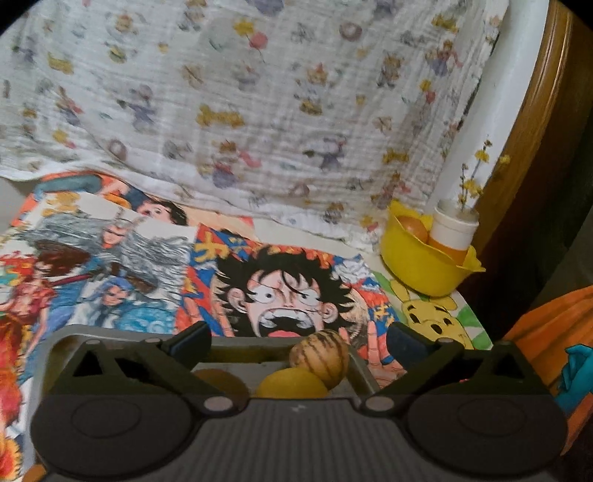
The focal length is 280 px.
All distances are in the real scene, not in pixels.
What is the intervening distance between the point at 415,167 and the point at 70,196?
1.951 ft

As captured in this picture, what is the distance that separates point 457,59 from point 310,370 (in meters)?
0.557

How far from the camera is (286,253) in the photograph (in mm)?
397

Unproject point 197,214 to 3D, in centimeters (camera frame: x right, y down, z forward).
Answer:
(-15.7, -6.6, 40.0)

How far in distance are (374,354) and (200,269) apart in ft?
0.729

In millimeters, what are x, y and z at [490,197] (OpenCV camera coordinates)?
(393, -121, 453)

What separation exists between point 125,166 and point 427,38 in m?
0.544

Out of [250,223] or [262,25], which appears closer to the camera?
[262,25]

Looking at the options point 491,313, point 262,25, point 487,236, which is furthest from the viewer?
point 491,313

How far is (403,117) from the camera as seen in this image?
403mm

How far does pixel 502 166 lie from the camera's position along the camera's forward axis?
1.385 feet

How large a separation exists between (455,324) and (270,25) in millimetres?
555

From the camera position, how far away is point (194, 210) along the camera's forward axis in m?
0.404

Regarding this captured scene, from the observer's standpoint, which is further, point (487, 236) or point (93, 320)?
point (487, 236)

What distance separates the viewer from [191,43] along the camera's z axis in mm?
271

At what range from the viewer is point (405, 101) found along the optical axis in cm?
38.6

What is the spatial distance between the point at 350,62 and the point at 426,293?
1.335ft

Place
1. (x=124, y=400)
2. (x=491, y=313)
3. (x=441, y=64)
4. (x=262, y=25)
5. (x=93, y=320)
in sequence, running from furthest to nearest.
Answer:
1. (x=491, y=313)
2. (x=441, y=64)
3. (x=262, y=25)
4. (x=93, y=320)
5. (x=124, y=400)

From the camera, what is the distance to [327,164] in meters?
0.435

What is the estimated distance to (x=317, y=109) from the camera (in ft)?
1.231

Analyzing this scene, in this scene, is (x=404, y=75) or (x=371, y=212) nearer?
(x=404, y=75)

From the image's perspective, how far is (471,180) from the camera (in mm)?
422

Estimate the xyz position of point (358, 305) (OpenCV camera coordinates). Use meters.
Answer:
(0.079, 0.064, 0.354)
